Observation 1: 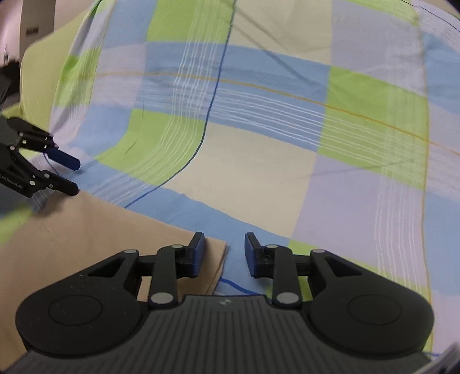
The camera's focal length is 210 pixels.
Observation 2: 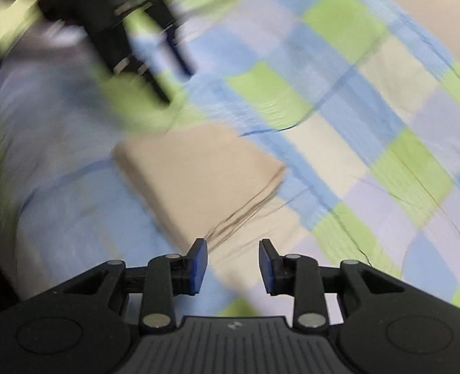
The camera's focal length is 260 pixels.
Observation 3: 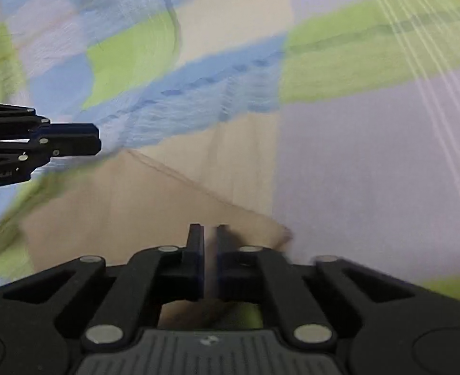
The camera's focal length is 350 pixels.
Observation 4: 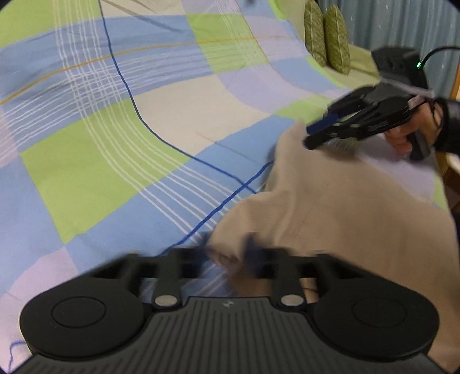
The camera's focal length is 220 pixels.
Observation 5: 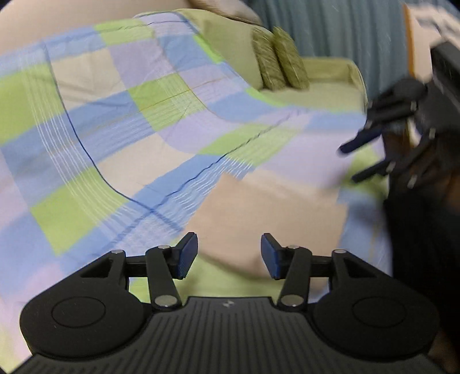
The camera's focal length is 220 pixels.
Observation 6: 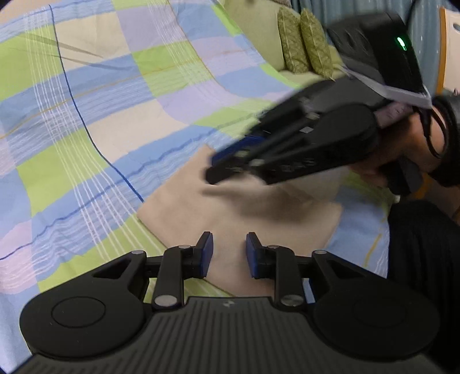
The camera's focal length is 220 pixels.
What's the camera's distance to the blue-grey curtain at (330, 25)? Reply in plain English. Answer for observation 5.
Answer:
Roughly 1150 millimeters.
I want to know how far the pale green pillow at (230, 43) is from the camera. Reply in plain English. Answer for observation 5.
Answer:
815 millimeters from the camera.
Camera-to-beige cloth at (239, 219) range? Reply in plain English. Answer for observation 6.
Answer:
Looks like 194 millimeters.
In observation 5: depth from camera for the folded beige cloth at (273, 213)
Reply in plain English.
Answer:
Somewhere near 253 millimeters.
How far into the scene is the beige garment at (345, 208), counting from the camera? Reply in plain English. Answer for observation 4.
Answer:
Looks like 183 millimeters.
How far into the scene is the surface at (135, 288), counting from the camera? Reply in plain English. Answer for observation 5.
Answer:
That's 195 millimeters.
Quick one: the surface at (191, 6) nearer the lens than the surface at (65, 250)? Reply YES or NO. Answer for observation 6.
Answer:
NO
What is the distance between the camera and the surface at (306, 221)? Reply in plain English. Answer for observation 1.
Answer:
Depth: 220 millimeters.
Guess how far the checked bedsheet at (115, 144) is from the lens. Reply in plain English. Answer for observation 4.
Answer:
Looks like 230 millimeters.
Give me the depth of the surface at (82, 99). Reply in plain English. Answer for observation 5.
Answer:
375 millimeters, roughly.
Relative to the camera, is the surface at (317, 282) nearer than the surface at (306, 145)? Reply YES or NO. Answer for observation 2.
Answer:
YES
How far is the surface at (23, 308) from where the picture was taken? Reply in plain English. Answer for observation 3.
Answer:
Roughly 61 millimeters from the viewpoint.
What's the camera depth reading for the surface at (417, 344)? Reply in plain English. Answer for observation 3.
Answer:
54 millimeters.
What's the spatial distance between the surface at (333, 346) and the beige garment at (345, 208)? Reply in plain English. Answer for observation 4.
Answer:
The distance is about 169 millimeters.
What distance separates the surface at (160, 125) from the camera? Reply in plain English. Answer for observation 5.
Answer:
The surface at (160, 125) sits about 504 millimeters away.
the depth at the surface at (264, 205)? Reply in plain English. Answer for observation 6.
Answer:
Around 201 millimeters.
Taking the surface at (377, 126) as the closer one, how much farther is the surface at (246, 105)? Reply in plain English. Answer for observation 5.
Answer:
Something like 408 millimeters.
